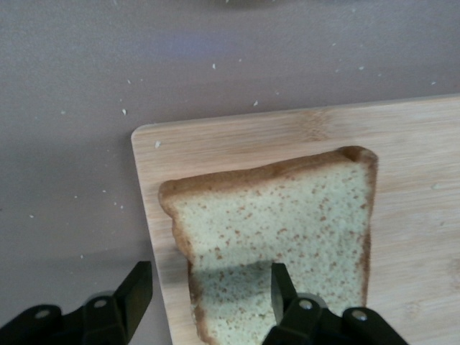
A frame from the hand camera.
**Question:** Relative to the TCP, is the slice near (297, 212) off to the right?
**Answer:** yes

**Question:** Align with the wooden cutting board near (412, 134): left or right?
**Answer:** Right, no doubt.

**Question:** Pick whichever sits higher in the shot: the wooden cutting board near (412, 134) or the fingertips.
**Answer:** In the shot, the wooden cutting board near (412, 134) appears higher than the fingertips.

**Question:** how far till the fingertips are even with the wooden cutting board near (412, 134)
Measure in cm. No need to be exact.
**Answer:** The wooden cutting board near (412, 134): 1 cm.

